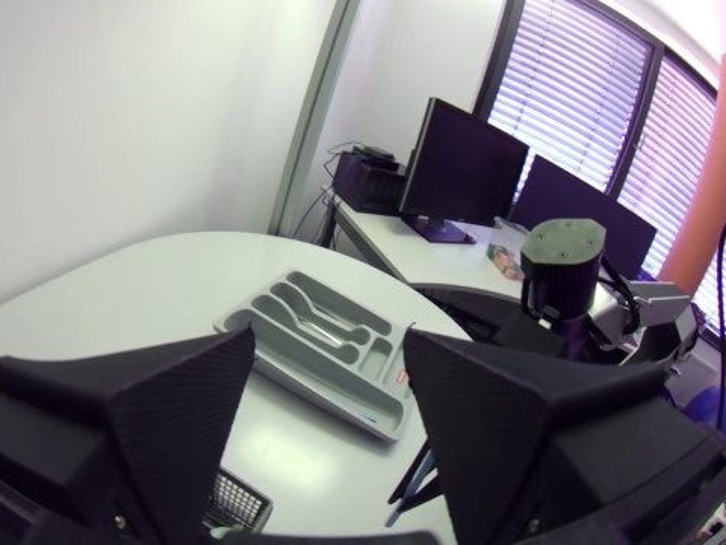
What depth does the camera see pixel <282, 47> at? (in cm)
Close to 93.4 cm.
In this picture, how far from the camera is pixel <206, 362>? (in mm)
69 mm.
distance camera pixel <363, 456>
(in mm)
480 mm or so.
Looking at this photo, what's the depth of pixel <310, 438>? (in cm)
It's roughly 47.9 cm from the lens.
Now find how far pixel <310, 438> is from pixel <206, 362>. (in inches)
18.7 in
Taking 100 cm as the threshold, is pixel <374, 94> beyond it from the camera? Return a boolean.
True
